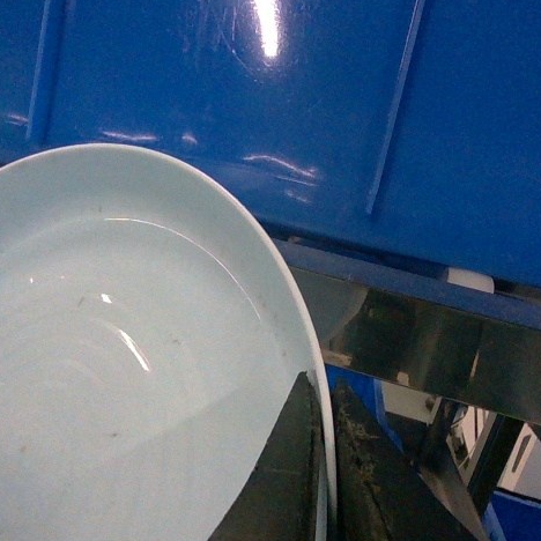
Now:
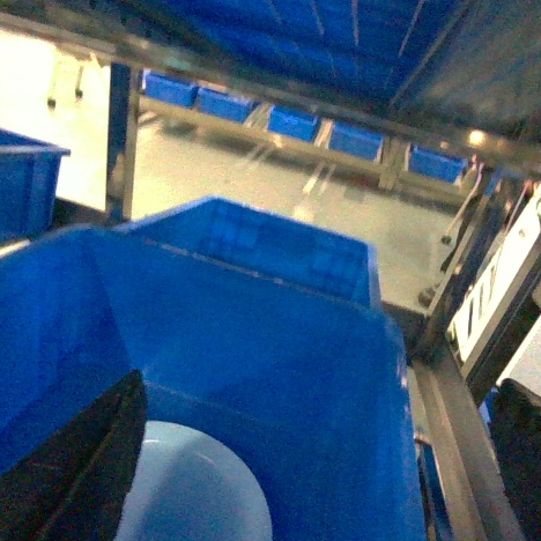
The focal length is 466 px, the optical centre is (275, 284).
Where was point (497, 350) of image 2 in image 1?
[495, 456]
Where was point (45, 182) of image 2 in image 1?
hidden
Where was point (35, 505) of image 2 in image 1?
on the gripper
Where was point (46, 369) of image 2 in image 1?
hidden
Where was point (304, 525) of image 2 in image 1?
out of view
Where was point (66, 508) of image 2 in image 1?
on the gripper
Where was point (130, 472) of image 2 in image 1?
on the gripper
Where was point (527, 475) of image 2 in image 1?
on the gripper
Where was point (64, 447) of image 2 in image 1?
on the gripper
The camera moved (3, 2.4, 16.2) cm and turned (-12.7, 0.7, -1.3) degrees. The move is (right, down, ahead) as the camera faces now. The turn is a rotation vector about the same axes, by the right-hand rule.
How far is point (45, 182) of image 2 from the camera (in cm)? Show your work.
Match in image 1: hidden, so can't triangulate
Estimated depth ≈ 89.7 cm
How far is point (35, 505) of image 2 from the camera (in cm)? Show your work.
Match in image 1: it moves with the camera, so can't triangulate
Estimated depth ≈ 6.5 cm
